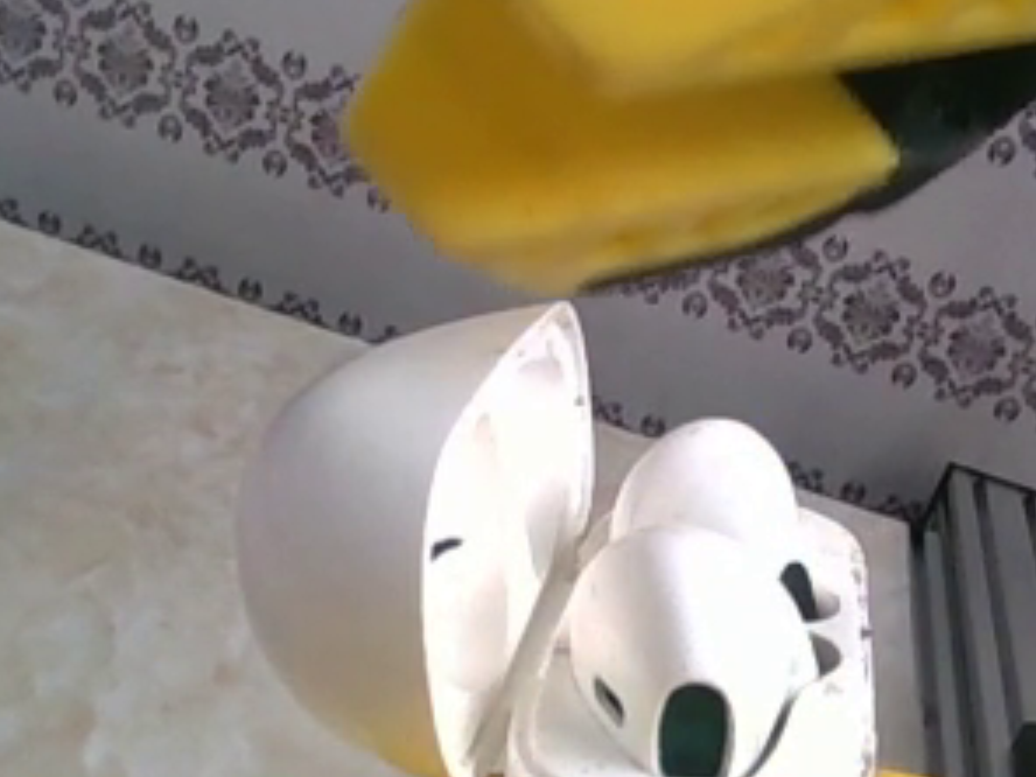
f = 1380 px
Q1. Which vertical line of a 3x3 composition grid lies closer to the white earbud at x=691, y=649: right or left?
A1. Right.

Q2. Would the horizontal pixel coordinate of the centre be larger than that of the white earbud at x=691, y=649?
A2. No.

